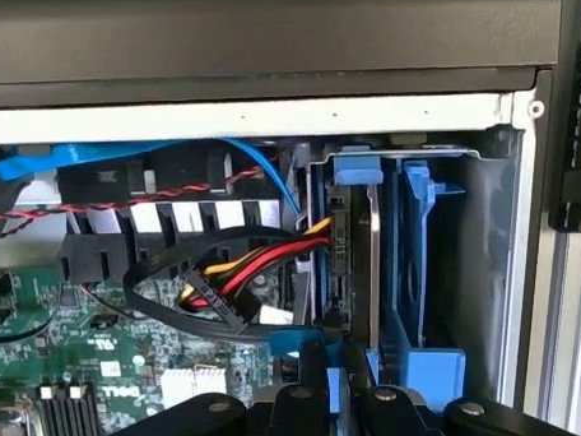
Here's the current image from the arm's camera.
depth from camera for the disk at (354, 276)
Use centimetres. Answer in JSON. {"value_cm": 18.8}
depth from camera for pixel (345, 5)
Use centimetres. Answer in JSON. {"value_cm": 14.7}
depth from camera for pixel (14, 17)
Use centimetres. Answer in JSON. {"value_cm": 15.3}
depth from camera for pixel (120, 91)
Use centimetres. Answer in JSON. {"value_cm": 15.6}
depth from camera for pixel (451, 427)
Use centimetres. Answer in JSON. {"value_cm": 9.9}
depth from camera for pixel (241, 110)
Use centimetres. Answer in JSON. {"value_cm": 15.6}
